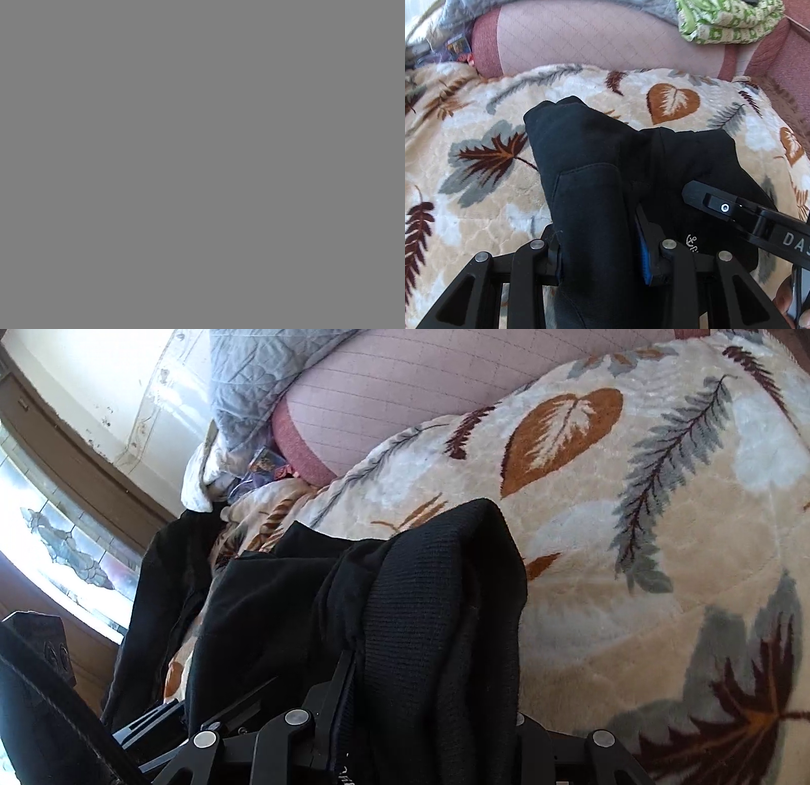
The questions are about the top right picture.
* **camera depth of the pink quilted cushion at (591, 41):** 368 mm
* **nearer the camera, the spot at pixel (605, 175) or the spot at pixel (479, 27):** the spot at pixel (605, 175)
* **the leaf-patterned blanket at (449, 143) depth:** 223 mm
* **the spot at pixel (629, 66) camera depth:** 427 mm
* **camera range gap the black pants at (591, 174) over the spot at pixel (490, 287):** 41 mm
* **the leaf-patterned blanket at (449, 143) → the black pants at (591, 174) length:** 277 mm
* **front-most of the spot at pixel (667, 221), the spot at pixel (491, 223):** the spot at pixel (667, 221)
